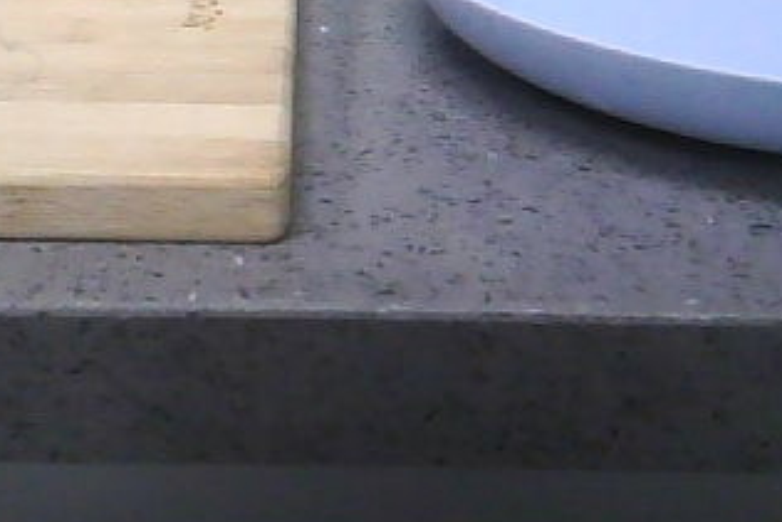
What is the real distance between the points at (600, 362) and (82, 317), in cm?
10.5
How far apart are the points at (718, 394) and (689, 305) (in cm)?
2.1
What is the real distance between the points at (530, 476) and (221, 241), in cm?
9.4
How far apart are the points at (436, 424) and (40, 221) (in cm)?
9.4
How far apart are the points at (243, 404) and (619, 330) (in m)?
0.078
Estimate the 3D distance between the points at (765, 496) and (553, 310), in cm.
8.8
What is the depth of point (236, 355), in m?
0.247
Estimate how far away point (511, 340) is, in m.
0.245
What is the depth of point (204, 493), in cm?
28.6
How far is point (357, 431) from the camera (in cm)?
25.5
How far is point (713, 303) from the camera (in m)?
0.244
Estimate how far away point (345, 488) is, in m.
0.285
